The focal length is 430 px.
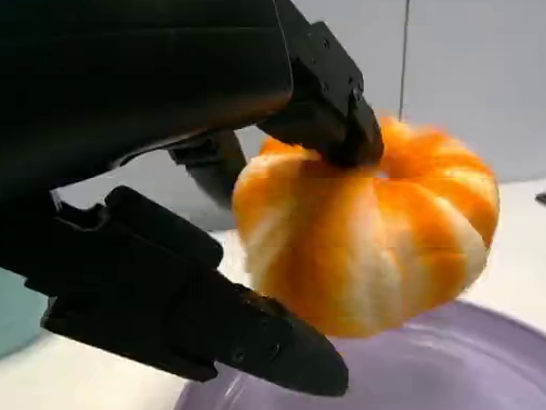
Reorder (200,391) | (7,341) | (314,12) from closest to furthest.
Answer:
1. (200,391)
2. (7,341)
3. (314,12)

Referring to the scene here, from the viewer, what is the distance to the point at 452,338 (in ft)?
0.770

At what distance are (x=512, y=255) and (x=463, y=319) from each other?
13.8cm

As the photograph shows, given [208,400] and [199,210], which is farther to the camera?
[199,210]

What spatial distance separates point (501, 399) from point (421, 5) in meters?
0.344

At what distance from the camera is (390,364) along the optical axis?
23.0cm

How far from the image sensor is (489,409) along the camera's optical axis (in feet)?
0.638

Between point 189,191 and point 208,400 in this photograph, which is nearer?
point 208,400

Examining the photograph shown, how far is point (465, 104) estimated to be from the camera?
43.8 cm

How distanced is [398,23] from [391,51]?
25 mm

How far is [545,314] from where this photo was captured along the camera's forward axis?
264mm

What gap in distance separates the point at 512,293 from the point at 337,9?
0.917ft

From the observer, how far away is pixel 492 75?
0.430 metres

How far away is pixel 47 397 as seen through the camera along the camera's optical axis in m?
0.247

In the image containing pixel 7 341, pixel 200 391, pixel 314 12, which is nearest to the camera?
pixel 200 391

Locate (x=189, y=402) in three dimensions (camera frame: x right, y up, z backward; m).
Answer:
(-0.039, -0.094, -0.201)

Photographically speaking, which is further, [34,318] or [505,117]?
[505,117]

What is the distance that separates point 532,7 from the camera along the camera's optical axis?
40.8 cm

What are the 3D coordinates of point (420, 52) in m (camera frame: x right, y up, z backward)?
(0.144, 0.149, -0.410)

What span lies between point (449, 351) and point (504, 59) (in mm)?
334

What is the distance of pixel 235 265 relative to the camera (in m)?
0.376

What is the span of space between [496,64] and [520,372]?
1.101 ft

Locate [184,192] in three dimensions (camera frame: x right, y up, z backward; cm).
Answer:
(-9.0, 1.3, -44.6)
